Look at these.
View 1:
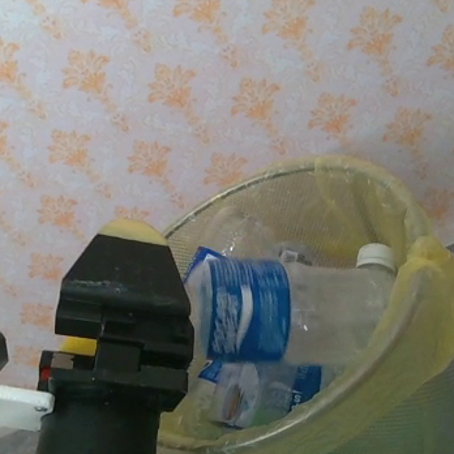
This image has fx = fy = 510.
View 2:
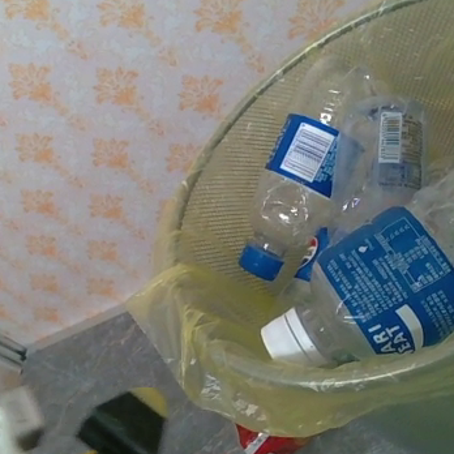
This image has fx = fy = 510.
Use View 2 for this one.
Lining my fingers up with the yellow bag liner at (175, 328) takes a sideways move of 18 mm to the left.
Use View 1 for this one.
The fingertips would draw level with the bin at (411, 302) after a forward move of 171 mm.
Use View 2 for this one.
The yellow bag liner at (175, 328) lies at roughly 287 mm from the camera.
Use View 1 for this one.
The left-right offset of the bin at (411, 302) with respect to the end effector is 112 mm to the right.
